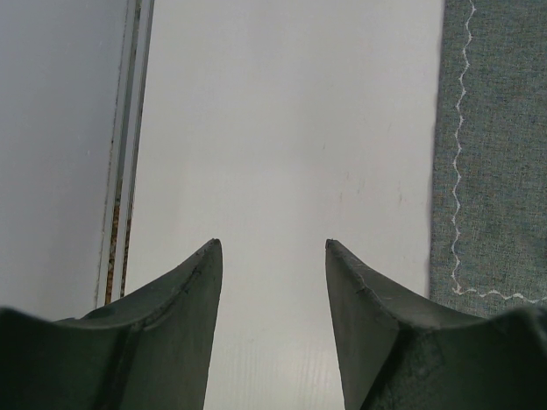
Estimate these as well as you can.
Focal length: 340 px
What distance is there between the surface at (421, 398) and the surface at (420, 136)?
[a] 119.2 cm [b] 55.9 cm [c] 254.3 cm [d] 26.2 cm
d
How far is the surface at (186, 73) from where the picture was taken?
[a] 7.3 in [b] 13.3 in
b
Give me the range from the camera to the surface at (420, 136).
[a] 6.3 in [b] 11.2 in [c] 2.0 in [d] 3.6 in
b
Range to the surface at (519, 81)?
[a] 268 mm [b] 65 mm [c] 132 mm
a
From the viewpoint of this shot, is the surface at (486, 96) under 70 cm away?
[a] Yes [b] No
a
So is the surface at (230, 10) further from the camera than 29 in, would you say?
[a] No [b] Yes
a
